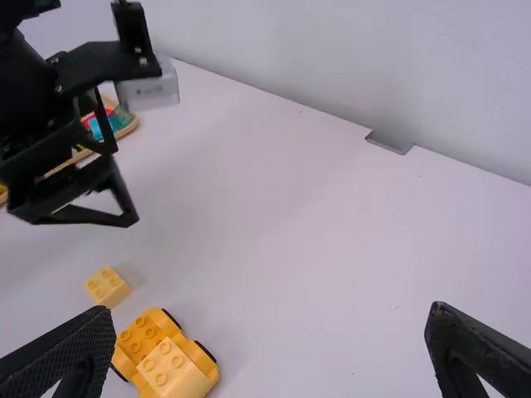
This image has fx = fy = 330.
From the fingertips, the distance to the lighter yellow block at column 172, row 371 comes to 7.7 inches.
The Euclidean distance from the gripper fingertips to the loose block at column 106, row 288 is 11.3 inches.
